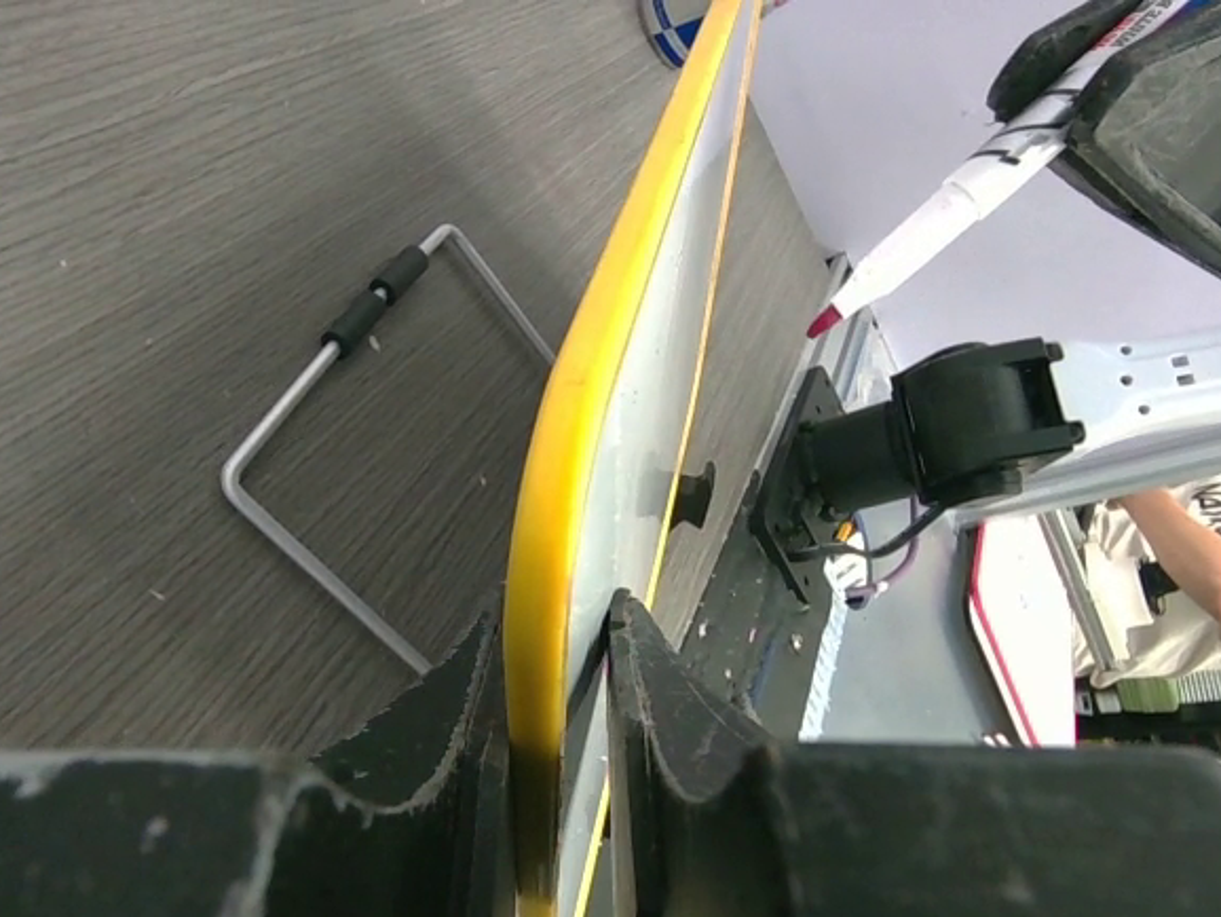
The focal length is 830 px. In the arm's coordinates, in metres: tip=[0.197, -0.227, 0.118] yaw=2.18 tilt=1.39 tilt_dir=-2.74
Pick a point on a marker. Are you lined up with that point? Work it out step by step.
Marker: at (1029, 138)
Spot straight below the gripper: (252, 693)
Gap right in the picture ~ 0.026 m
Gap up in the picture ~ 0.074 m
Picture right, in the arm's axes = (cos(yaw), sin(yaw)) = (cos(2.18), sin(2.18)) = (-0.572, 0.820)
Picture up, in the arm's axes = (-sin(yaw), cos(yaw)) = (-0.820, -0.572)
Move = gap right * picture right + gap up * picture up = 0.026 * (-0.572, 0.820) + 0.074 * (-0.820, -0.572) = (-0.076, -0.021) m
New position = tip + move = (0.197, -0.227) + (-0.076, -0.021) = (0.121, -0.248) m
Length of the move = sqrt((-0.076)**2 + (-0.021)**2) = 0.079 m
Lined up (within 0.02 m)? 0.079 >= 0.02, so no
